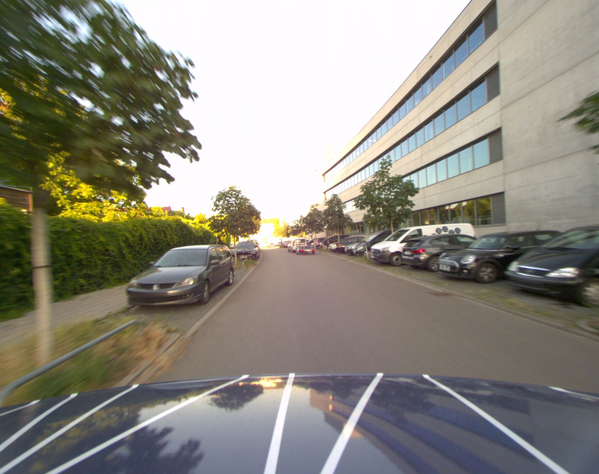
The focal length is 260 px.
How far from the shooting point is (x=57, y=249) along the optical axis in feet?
22.7

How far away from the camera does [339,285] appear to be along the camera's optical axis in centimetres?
922

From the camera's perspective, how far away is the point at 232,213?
13594 mm

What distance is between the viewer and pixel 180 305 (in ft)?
18.3

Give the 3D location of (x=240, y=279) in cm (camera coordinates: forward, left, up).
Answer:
(1118, 255, -184)

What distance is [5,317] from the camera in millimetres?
5565

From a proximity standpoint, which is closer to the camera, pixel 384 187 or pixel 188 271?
pixel 188 271

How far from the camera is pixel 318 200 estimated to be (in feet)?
177

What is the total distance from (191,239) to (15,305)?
11293mm

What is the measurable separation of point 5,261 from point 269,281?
732 cm

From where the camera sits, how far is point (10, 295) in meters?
5.76

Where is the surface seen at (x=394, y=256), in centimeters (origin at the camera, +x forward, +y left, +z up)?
(1281, -465, -98)

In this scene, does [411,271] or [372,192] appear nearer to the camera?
[411,271]

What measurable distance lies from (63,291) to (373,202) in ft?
47.6

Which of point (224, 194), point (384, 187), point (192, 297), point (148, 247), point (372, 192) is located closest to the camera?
point (192, 297)

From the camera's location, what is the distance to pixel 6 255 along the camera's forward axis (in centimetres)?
551

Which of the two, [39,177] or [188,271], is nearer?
[39,177]

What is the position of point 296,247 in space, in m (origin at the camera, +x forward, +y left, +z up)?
(26.72, 0.28, -1.10)

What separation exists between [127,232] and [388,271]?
36.7 ft

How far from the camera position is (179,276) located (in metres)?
6.15

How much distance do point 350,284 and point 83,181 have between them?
8145 mm

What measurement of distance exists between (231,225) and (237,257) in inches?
86.5

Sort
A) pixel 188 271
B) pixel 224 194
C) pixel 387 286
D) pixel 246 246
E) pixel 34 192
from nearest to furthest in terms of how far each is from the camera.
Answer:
pixel 34 192
pixel 188 271
pixel 387 286
pixel 224 194
pixel 246 246
